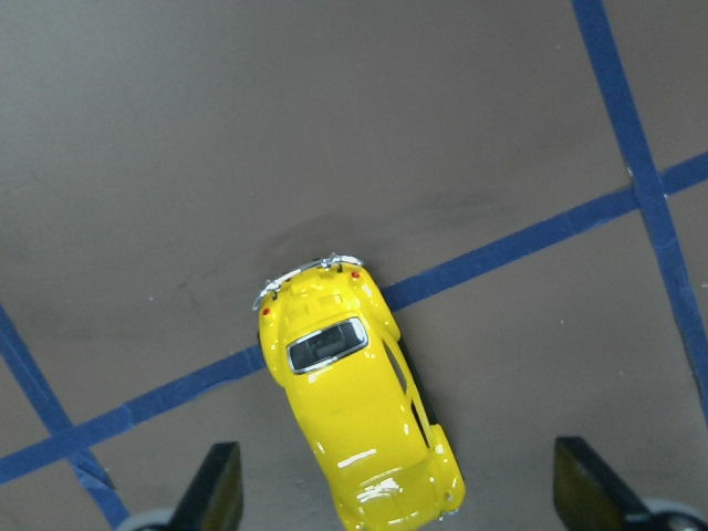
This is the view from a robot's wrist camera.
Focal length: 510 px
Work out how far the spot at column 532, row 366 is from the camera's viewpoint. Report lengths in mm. Approximately 201 millimetres
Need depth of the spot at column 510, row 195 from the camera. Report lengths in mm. Approximately 187 millimetres
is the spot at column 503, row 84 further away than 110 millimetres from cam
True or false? True
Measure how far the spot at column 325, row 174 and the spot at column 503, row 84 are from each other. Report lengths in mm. Approximately 70 millimetres
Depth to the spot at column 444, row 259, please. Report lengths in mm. Approximately 191 millimetres
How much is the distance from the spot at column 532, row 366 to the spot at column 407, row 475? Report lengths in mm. Approximately 66 millimetres
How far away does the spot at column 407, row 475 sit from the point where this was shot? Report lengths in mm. Approximately 175 millimetres
